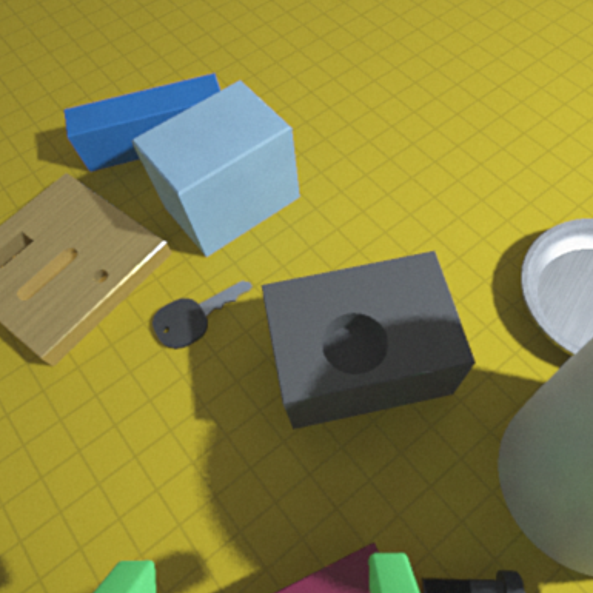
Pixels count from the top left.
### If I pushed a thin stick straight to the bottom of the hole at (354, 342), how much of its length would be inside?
~13 mm

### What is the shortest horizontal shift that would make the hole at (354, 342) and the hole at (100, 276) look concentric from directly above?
~146 mm

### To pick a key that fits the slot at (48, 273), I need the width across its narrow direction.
~10 mm

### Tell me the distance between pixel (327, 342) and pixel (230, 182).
~98 mm

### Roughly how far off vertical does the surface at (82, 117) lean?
~90°

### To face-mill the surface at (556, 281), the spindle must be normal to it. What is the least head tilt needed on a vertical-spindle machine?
~0°

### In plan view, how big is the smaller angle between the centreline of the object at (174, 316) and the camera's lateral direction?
~31°

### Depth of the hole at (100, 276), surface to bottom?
~6 mm

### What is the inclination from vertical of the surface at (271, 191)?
~0°

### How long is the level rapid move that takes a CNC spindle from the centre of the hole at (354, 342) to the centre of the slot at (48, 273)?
~174 mm

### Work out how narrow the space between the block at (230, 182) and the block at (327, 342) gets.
~60 mm

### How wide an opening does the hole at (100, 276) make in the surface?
~8 mm

